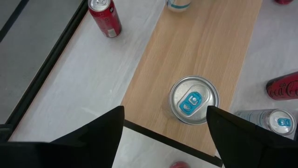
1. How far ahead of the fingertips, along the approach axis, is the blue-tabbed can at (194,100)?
4.5 cm
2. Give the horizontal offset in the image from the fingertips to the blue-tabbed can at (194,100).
right 3.5 cm
